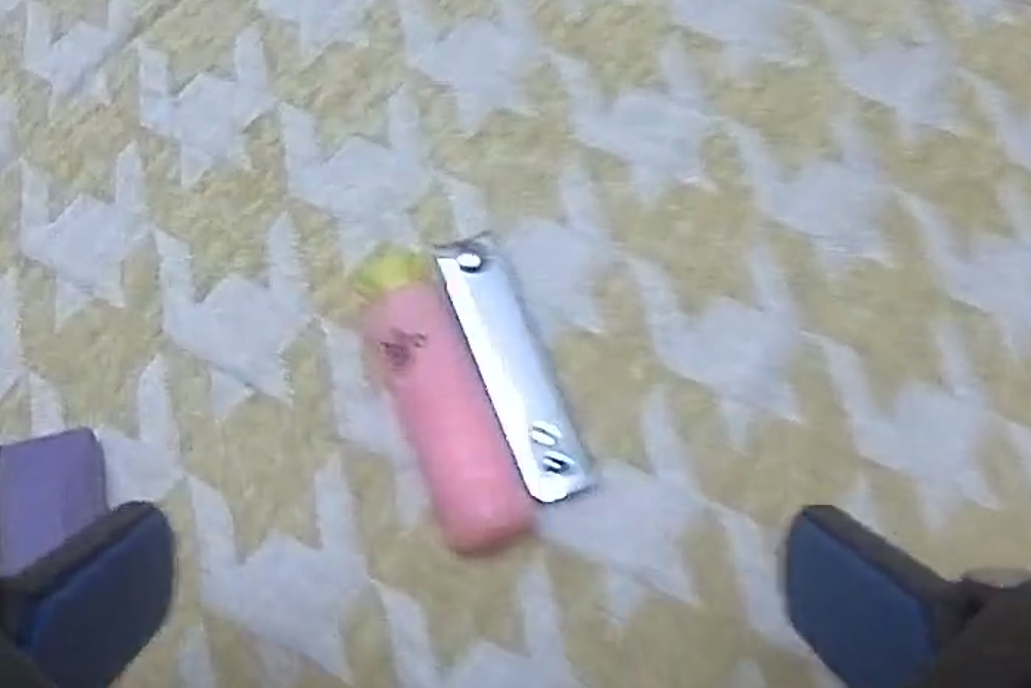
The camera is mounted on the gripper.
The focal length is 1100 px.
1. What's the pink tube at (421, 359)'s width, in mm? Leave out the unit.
17
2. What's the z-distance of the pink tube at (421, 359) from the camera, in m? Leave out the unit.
0.206
